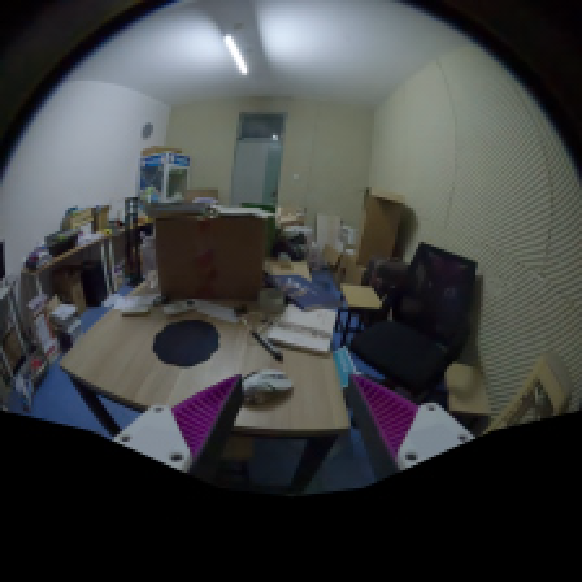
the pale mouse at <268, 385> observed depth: 0.440 m
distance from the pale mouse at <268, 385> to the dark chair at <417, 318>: 1.171 m
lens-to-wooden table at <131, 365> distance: 0.454 m
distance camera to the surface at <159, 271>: 0.762 m
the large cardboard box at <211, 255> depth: 0.770 m
